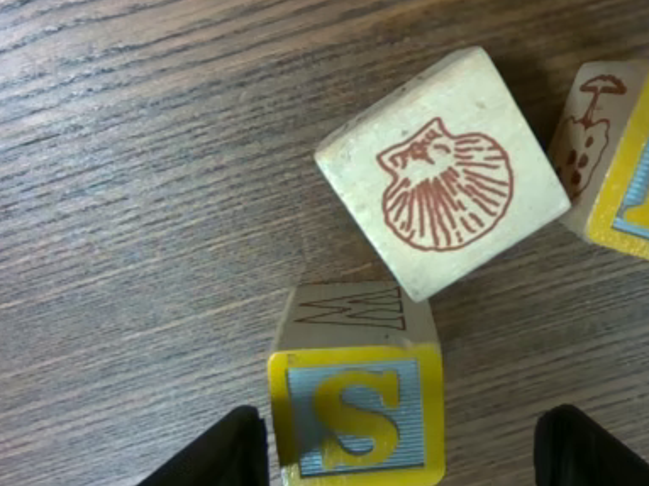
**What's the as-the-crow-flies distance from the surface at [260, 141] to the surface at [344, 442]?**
~6.0 centimetres

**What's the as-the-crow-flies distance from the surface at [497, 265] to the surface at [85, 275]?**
~8.8 centimetres

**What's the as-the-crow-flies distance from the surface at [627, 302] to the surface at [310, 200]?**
~7.5 centimetres

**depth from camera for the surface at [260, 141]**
~11.4 centimetres

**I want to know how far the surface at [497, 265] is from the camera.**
~11.7 centimetres

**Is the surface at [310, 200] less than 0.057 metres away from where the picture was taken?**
No

